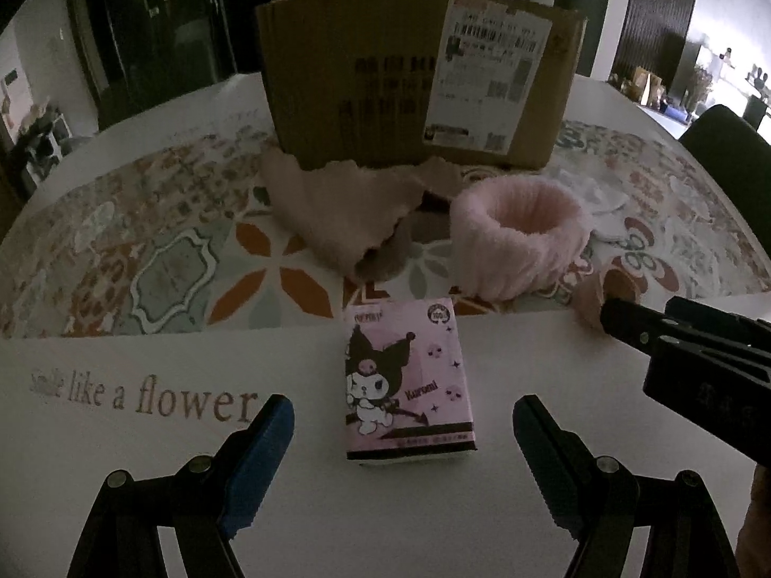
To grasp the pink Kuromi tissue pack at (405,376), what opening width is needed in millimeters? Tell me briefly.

Around 50 mm, I'd say.

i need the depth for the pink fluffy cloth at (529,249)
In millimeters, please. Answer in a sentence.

It's about 143 mm away.

